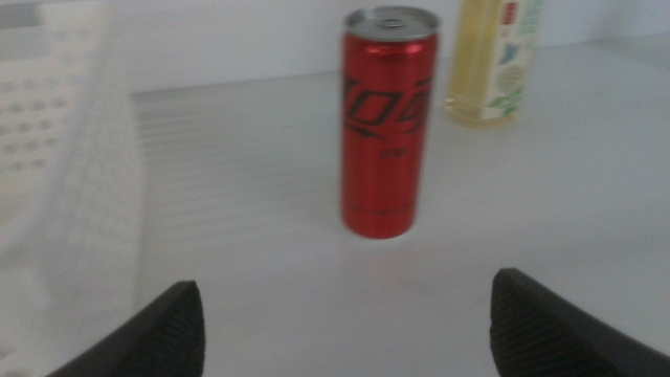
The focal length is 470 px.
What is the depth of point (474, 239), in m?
0.334
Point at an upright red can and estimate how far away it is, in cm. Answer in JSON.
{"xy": [387, 120], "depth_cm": 27.2}
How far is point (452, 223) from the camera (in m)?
0.349
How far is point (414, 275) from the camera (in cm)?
30.7
